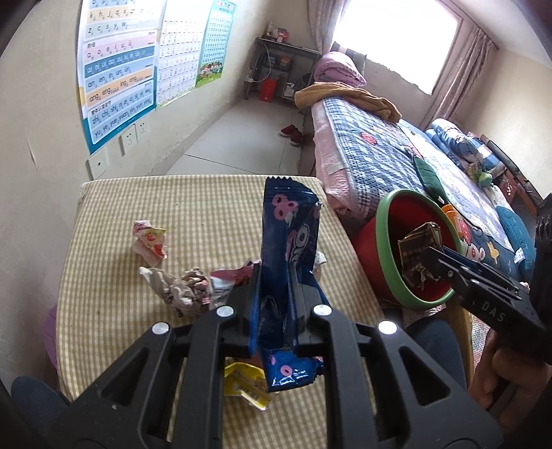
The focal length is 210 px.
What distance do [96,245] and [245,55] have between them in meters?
2.04

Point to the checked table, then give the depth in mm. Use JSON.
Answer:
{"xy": [207, 200], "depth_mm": 392}

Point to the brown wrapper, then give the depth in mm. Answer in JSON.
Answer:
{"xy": [416, 257], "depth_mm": 175}

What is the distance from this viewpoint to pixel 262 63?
6.320 ft

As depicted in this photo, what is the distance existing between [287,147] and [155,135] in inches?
38.30

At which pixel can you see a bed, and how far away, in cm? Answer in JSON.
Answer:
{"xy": [380, 149], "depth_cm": 73.6}

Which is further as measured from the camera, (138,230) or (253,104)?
(253,104)

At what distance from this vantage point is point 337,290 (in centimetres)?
33.1

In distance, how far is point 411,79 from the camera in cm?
187.4

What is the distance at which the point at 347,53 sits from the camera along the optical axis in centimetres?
182.4

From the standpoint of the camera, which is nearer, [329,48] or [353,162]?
[353,162]

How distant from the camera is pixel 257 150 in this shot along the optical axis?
140.6cm

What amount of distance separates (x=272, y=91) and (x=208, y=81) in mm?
1139

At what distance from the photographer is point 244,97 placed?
2.05 m

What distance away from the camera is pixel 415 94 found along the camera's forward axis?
2.00 m

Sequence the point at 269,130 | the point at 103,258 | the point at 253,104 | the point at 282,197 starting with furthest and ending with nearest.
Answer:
the point at 253,104, the point at 269,130, the point at 103,258, the point at 282,197

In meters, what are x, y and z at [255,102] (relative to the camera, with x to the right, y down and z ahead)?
(-0.213, -1.247, 2.074)

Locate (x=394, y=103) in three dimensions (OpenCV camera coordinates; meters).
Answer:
(1.584, -1.485, 2.183)

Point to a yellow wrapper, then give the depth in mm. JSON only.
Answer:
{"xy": [243, 380], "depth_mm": 191}

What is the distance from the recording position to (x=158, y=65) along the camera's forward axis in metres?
0.60

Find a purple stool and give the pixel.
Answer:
(50, 332)

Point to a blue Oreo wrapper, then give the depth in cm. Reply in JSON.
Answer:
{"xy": [288, 225], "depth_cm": 10.3}

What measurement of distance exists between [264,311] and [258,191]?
35.6cm
